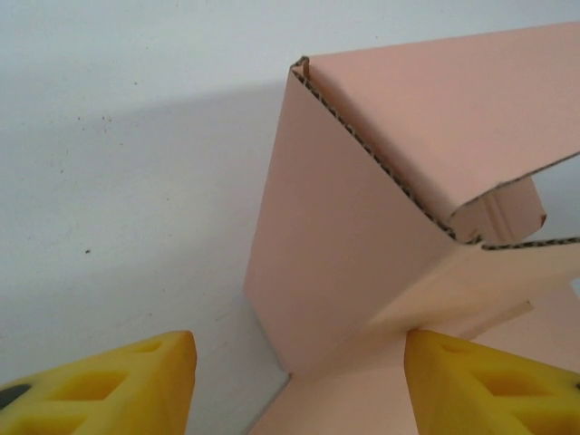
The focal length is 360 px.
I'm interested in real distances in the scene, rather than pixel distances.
<question>Let me check the distance from the spot at pixel (38, 66) to the spot at pixel (278, 231). A rough figure will do. Tell me briefly.</question>
<answer>Best guess: 15 cm.</answer>
<question>Distance of the spot at pixel (38, 66) from the lens? A rough figure will do. Answer in a sentence.</question>
<answer>That's 16 cm.</answer>
<question>Distance of the spot at pixel (78, 328) relative to the spot at pixel (167, 281)? A rough figure will do. Tell me briefly.</question>
<answer>Straight line: 3 cm.</answer>
<question>depth from camera for the spot at pixel (138, 59)
A rough figure will do. Tell me briefly.</question>
<answer>Estimated at 19 cm.</answer>
<question>how far away is the spot at pixel (96, 122) from the camera in this shot
A rough figure will do. Tell me briefly.</question>
<answer>Around 16 cm.</answer>
<question>What depth would a depth sensor at the camera report for the spot at pixel (78, 328)? A rough figure will do. Answer in a sentence.</question>
<answer>The depth is 13 cm.</answer>
<question>Depth reading at the spot at pixel (579, 184)? A rough figure will do. Tell me briefly.</question>
<answer>About 27 cm.</answer>
<question>How far from the camera would you say the spot at pixel (278, 231) is? A rough figure will do. Answer in a sentence.</question>
<answer>The depth is 10 cm.</answer>
